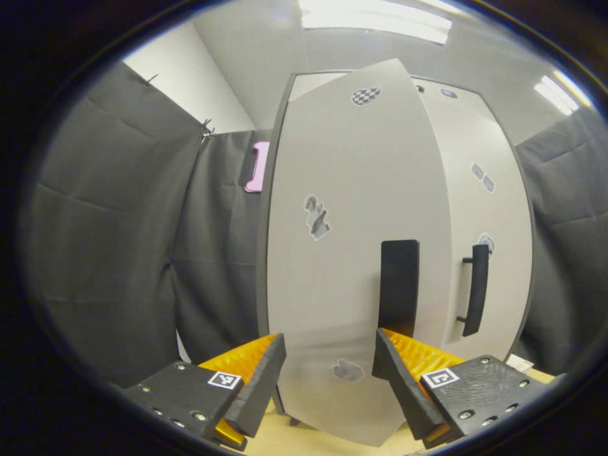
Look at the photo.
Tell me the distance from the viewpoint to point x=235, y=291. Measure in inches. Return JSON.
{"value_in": 33.5}
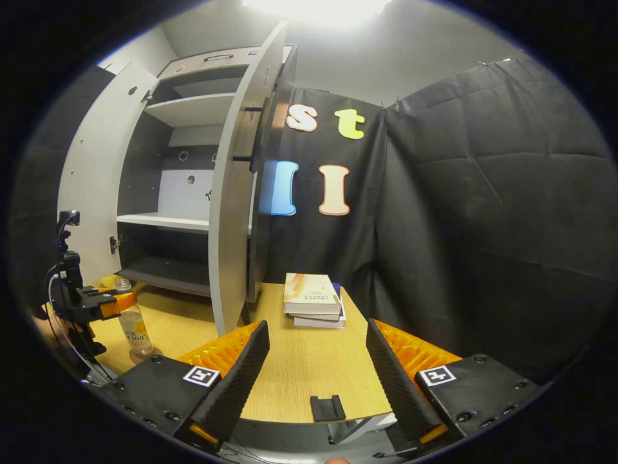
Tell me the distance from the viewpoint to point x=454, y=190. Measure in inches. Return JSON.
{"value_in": 25.2}
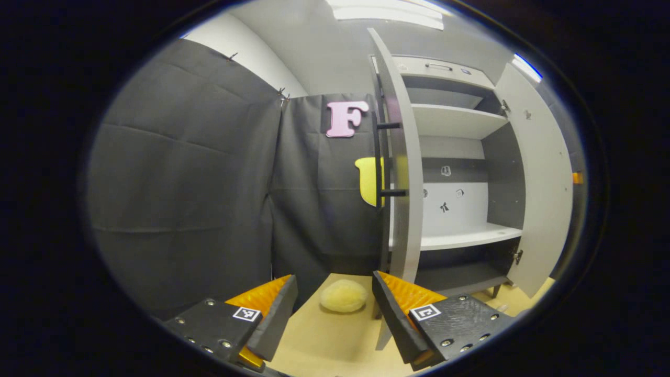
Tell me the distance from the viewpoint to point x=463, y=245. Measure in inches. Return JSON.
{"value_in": 13.9}
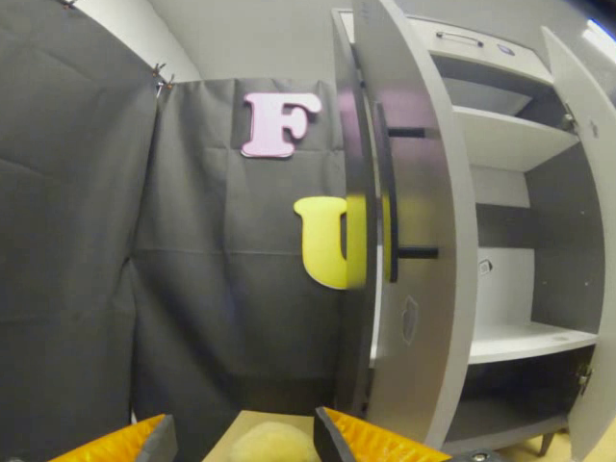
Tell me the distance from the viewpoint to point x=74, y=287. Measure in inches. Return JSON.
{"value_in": 25.6}
